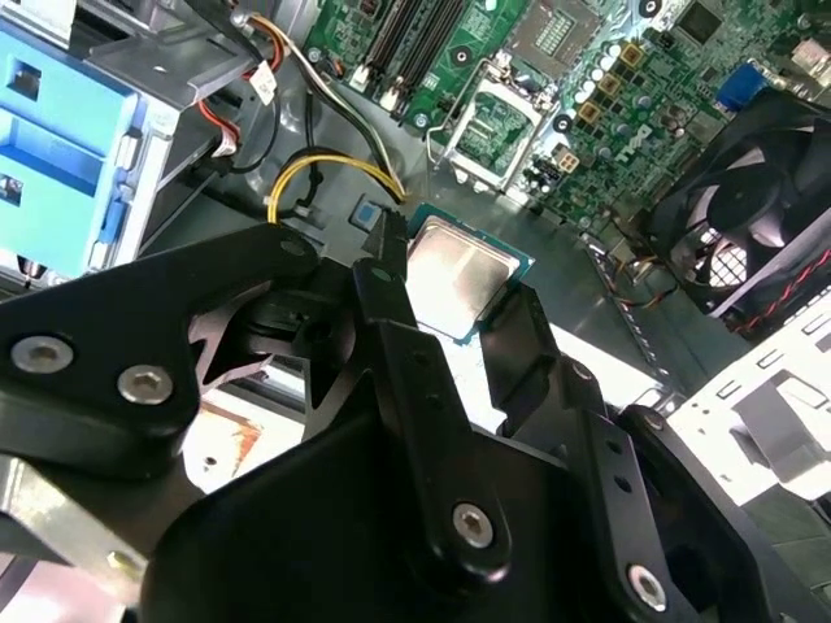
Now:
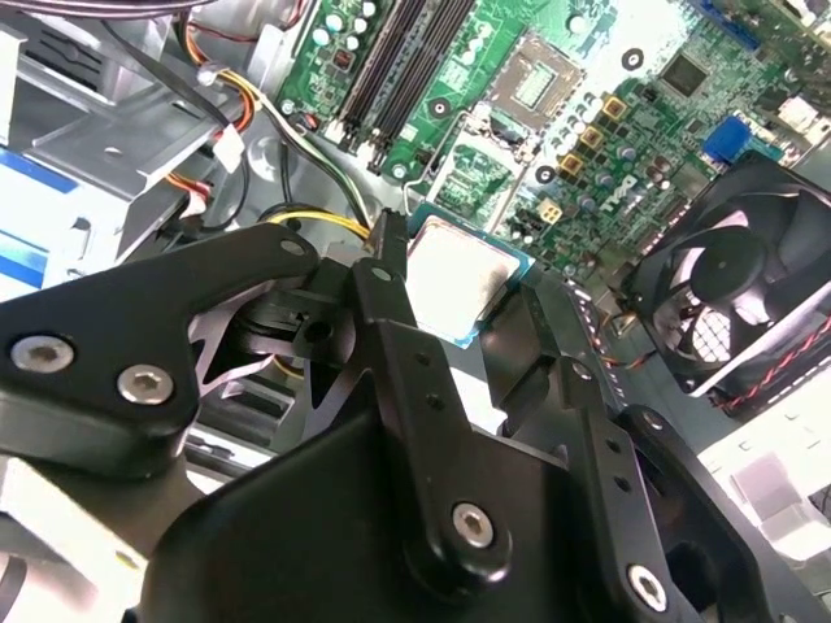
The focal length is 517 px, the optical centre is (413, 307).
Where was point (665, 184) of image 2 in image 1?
[679, 132]
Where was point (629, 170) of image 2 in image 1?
[644, 120]
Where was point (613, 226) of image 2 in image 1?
[628, 177]
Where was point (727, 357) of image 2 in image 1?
[744, 279]
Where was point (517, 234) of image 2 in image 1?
[535, 183]
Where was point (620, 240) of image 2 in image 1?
[634, 191]
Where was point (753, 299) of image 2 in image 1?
[770, 224]
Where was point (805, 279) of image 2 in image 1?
[821, 200]
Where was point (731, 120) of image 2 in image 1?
[745, 67]
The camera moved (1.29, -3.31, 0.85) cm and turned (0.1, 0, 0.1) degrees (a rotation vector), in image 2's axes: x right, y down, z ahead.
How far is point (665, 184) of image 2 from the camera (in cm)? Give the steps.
In image 1: (679, 132)
Lens distortion: small
Corrected for the turn = (679, 132) rotated by (-0.1, 0, -0.1) degrees = (679, 133)
Shift in y = 133 - 184 = -51 px
Pixels from centre = 133 - 307 = -174 px
Depth = (focal length * move down - pixels from centre * move ahead) / shift = (517 * (-3.31) - (-174) * 0.85) / (-51) = (-1711.27 - (-147.9)) / (-51) = -1563.37 / (-51) = 30.7 cm
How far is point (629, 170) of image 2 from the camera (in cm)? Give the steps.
In image 1: (644, 120)
Lens distortion: small
Corrected for the turn = (644, 120) rotated by (-0.1, 0, -0.1) degrees = (644, 121)
Shift in y = 121 - 170 = -49 px
Pixels from centre = 121 - 307 = -186 px
Depth = (focal length * move down - pixels from centre * move ahead) / shift = (517 * (-3.31) - (-186) * 0.85) / (-49) = (-1711.27 - (-158.1)) / (-49) = -1553.17 / (-49) = 31.7 cm
